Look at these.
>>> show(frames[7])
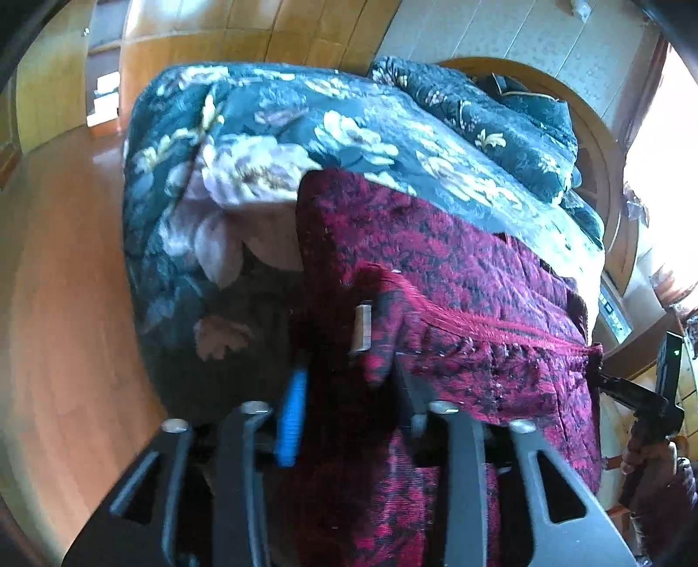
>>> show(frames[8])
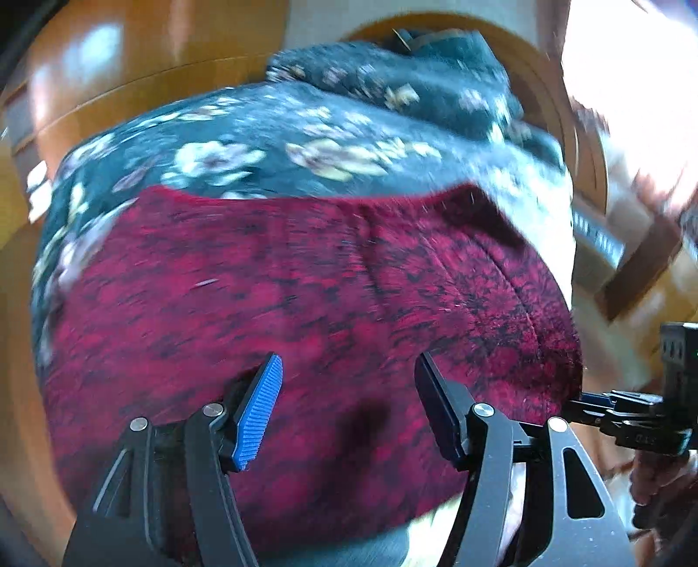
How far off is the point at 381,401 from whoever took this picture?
Around 0.122 m.
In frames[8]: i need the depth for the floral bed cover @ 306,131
Around 0.530 m.
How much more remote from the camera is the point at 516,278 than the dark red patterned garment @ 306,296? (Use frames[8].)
Around 0.042 m.
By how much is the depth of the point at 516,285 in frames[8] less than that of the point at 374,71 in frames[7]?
0.859 m.
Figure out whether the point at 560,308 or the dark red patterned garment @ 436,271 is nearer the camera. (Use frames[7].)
The dark red patterned garment @ 436,271.
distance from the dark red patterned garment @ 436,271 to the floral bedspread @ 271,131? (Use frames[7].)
Around 0.355 m.
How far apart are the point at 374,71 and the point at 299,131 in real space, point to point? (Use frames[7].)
Around 1.123 m.
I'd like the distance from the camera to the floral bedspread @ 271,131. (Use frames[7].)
Around 0.367 m.
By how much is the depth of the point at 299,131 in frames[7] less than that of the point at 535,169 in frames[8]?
0.290 m.
